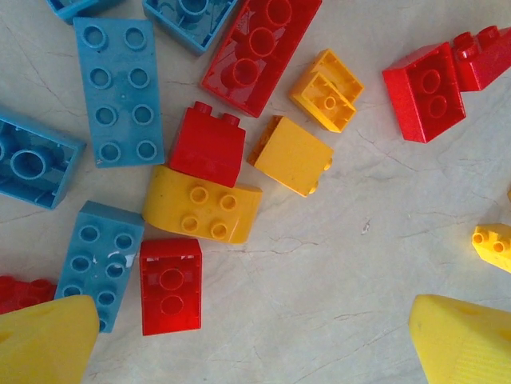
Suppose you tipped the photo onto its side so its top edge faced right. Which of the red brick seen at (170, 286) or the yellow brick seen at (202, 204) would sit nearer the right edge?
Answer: the yellow brick
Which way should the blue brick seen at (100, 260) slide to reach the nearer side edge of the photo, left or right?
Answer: left
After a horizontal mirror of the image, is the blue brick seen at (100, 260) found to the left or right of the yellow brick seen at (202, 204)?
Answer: right
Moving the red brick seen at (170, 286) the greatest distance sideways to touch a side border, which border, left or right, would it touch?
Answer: right
